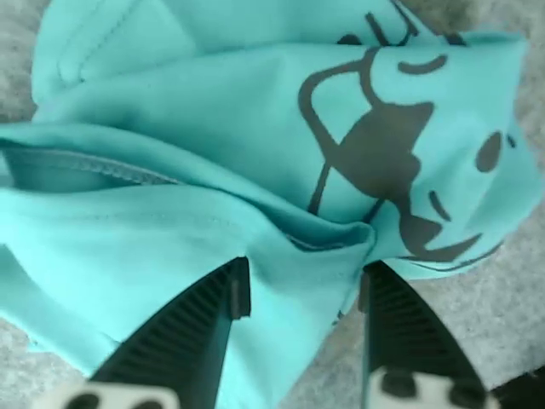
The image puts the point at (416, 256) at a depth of 5 in.
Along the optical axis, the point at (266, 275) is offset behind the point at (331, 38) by 1 in.
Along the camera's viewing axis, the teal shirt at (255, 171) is 5 in out.
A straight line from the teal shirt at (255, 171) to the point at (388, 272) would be 2 in long.
